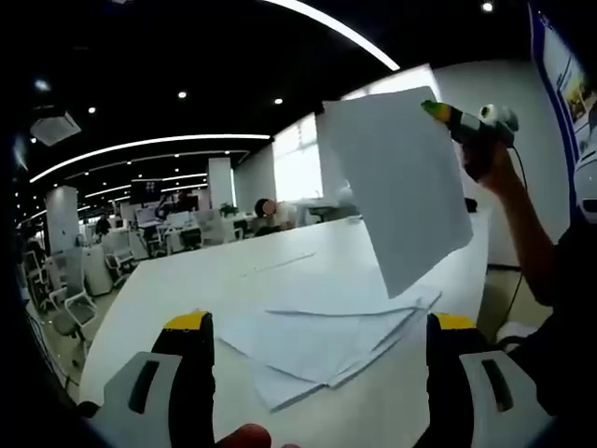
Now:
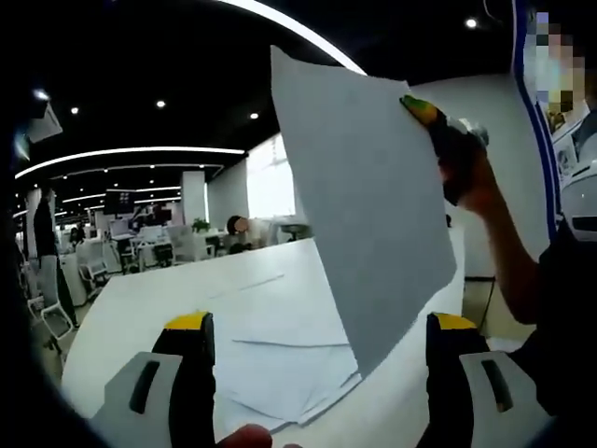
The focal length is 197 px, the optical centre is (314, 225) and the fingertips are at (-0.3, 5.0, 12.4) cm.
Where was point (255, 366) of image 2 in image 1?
[287, 334]
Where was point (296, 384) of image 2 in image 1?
[328, 349]
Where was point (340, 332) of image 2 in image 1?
[371, 303]
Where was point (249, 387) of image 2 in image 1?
[281, 353]
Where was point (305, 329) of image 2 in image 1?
[335, 300]
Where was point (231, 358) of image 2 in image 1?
[264, 328]
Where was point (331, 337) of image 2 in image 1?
[361, 307]
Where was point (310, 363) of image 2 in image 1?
[341, 330]
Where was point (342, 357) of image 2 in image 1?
[372, 325]
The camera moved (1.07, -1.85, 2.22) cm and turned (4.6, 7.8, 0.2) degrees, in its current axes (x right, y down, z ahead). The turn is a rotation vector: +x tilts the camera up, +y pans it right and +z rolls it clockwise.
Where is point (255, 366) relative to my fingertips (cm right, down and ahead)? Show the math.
In image 1: (287, 334)
Lens distortion: too large to triangulate
Depth: about 23.0 cm
Right of the camera: about -9.0 cm
Down from the camera: about 21.2 cm
From the fingertips = (right, down, depth) - fingertips = (-9.0, 21.2, 23.0) - (-0.3, 5.0, 12.4) = (-8.7, 16.2, 10.6) cm
Between the fingers? no
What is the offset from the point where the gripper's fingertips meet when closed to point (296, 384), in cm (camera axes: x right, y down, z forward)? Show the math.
In image 1: (328, 349)
Lens distortion: too large to triangulate
Depth: about 19.5 cm
Right of the camera: about -2.5 cm
Down from the camera: about 20.8 cm
From the fingertips = (right, down, depth) - fingertips = (-2.5, 20.8, 19.5) - (-0.3, 5.0, 12.4) = (-2.2, 15.8, 7.1) cm
Between the fingers? no
